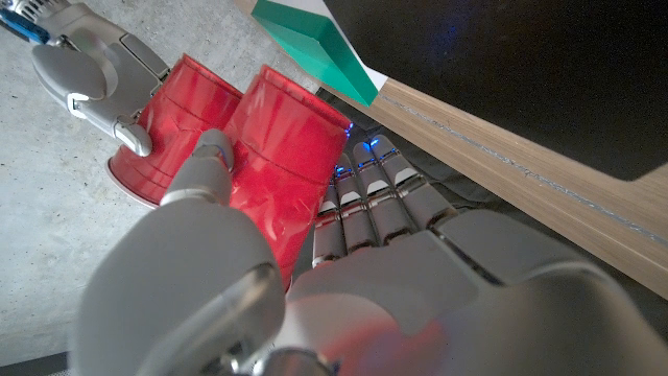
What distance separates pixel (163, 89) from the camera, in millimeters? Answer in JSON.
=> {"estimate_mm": 210}
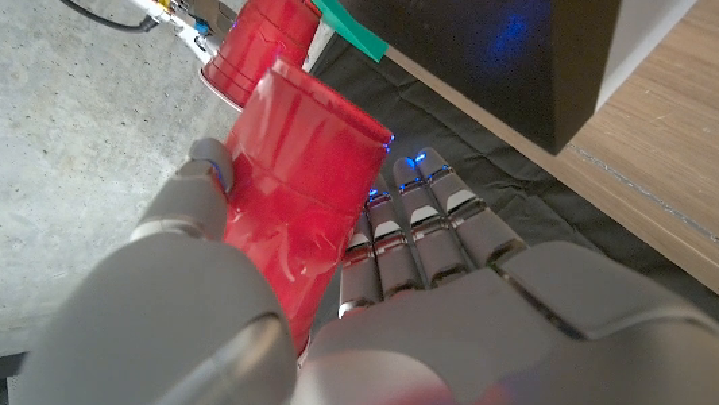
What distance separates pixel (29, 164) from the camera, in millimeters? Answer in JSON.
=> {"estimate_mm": 807}
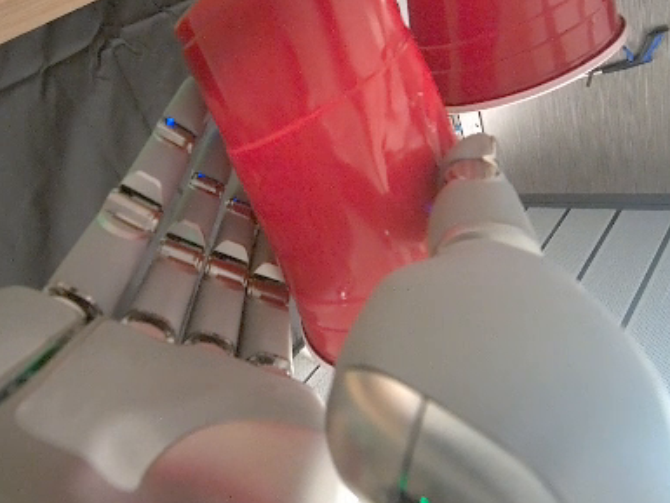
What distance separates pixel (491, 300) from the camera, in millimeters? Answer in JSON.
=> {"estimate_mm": 67}
